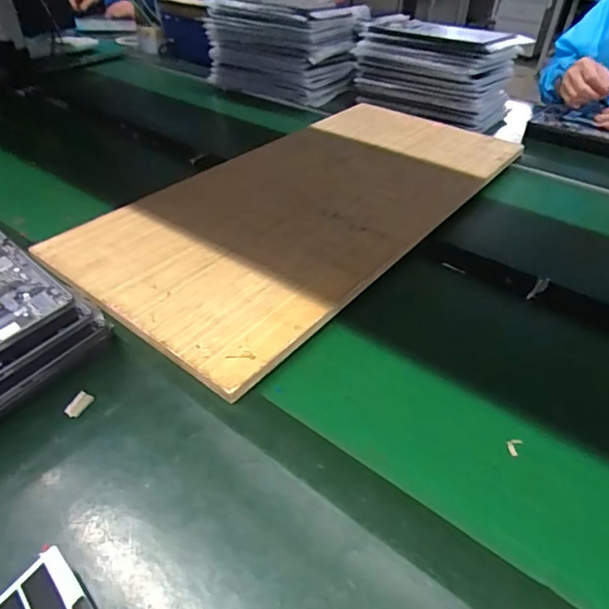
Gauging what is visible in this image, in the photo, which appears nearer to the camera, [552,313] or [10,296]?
[10,296]

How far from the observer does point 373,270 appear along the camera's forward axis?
0.544 m

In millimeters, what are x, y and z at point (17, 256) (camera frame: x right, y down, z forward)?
(-268, -44, 441)

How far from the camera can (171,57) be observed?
4.247 feet

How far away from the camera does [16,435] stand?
0.395 m

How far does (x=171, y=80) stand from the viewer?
1193 millimetres

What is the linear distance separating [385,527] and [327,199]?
435mm

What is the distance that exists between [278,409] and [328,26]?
2.798 feet

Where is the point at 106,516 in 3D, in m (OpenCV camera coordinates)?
(-0.146, 0.156, 0.348)

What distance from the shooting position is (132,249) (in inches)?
22.24

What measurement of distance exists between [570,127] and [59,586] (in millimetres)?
1023

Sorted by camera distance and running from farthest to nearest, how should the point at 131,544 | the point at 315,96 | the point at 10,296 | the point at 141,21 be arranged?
the point at 141,21 → the point at 315,96 → the point at 10,296 → the point at 131,544

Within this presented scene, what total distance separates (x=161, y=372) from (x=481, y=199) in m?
0.544

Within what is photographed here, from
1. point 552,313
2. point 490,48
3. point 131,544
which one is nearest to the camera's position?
point 131,544

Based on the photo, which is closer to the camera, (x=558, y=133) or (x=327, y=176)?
(x=327, y=176)

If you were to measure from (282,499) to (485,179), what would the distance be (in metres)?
0.577

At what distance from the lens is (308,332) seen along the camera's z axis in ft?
1.548

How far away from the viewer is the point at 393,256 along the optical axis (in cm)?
57.3

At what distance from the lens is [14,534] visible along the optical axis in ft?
1.116

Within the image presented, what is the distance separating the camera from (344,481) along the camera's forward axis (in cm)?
36.4

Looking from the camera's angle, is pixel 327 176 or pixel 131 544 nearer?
pixel 131 544

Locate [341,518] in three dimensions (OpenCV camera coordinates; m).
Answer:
(0.027, 0.154, 0.341)

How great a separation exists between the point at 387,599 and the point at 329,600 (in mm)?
37
